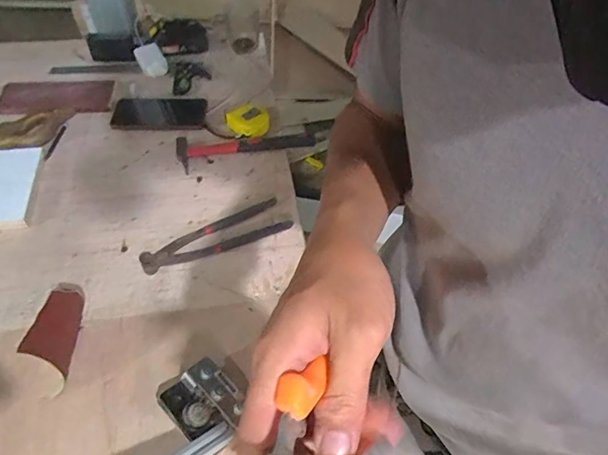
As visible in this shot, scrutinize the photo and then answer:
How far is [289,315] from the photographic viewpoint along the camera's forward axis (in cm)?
21.8

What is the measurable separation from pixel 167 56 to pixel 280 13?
1487 millimetres

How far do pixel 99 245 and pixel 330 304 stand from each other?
1.773 ft

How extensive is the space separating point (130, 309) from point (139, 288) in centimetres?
3.3

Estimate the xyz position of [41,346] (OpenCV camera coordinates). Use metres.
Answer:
(-0.294, 0.133, 0.502)

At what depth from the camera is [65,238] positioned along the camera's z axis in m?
0.669

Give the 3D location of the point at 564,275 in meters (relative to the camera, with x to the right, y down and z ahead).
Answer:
(0.128, 0.024, 0.220)

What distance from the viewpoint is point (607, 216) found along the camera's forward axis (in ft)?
0.630

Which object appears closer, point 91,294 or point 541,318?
point 541,318

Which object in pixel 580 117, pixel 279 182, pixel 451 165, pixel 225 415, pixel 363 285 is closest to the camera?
pixel 580 117

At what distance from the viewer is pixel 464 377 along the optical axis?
0.308 meters

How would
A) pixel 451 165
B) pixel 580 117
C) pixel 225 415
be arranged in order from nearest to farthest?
pixel 580 117
pixel 451 165
pixel 225 415

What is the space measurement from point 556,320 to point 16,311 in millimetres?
633

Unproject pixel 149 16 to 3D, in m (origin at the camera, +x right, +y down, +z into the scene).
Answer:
(-0.336, -0.457, 0.971)

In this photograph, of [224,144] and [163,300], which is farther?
[224,144]

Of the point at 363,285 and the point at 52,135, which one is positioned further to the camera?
the point at 52,135

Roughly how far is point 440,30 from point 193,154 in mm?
588

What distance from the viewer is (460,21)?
0.220 m

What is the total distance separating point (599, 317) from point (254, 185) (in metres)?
0.575

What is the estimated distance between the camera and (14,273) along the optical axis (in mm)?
627

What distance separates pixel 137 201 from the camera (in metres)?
0.711

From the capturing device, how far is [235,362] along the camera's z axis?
1.811 feet
